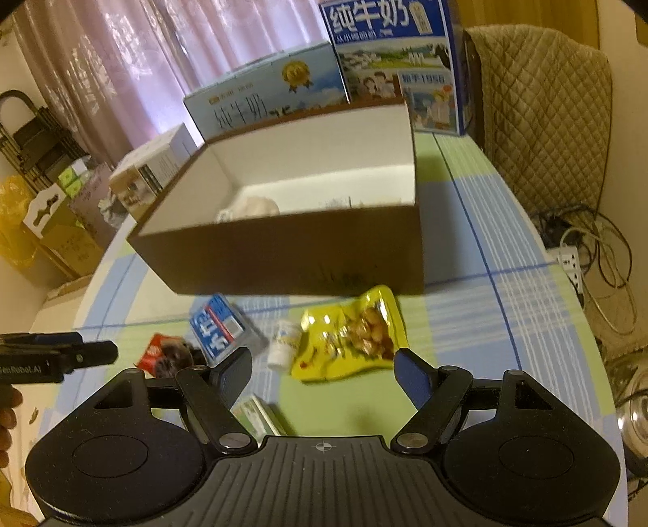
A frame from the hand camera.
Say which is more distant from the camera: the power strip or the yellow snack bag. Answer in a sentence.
The power strip is more distant.
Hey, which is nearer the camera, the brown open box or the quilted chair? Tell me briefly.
The brown open box.
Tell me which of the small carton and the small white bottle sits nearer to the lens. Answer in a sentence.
The small carton is closest.
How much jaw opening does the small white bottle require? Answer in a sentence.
My estimate is 1.1 inches.
